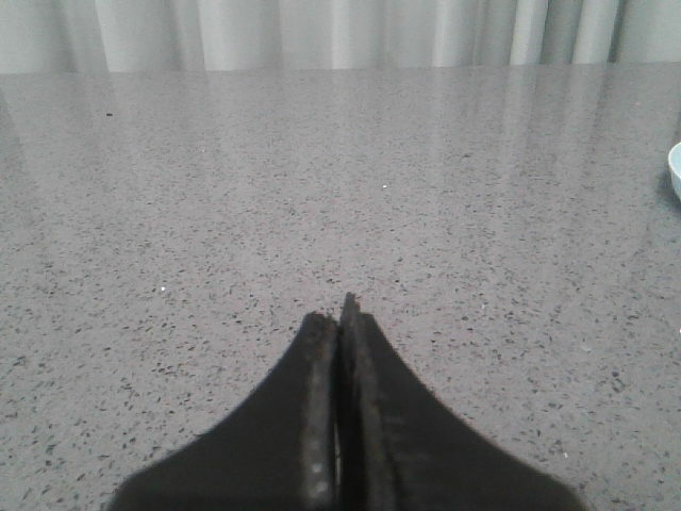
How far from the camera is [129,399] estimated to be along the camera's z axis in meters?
0.19

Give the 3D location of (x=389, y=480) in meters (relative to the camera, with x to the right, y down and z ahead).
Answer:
(0.006, 0.030, 0.064)

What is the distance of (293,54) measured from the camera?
0.72m

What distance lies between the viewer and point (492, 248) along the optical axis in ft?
0.92

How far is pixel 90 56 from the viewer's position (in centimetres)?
72.5

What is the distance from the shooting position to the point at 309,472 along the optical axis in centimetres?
6.2

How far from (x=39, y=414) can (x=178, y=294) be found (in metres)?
0.08

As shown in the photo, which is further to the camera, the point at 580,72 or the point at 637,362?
the point at 580,72

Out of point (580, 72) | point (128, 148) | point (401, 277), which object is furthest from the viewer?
point (580, 72)

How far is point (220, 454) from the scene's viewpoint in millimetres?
65

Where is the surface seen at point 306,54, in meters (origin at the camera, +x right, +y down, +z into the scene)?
(-0.047, -0.242, 0.716)

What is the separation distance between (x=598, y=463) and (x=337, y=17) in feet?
2.06

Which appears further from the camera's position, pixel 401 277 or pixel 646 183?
pixel 646 183

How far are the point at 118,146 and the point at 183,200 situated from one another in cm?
14.2

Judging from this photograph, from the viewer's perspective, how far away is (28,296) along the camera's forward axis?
25.3cm

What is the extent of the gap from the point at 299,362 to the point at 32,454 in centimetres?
13.3

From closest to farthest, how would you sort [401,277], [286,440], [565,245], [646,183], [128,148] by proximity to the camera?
[286,440] < [401,277] < [565,245] < [646,183] < [128,148]

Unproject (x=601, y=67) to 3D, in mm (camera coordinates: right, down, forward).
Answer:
(334, -211, 675)

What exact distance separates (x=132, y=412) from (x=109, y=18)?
0.64 meters

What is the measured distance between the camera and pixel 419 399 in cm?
8.2

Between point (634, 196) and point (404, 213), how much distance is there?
14.8 cm

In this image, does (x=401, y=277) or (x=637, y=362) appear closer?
(x=637, y=362)

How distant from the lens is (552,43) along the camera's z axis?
70.4 centimetres
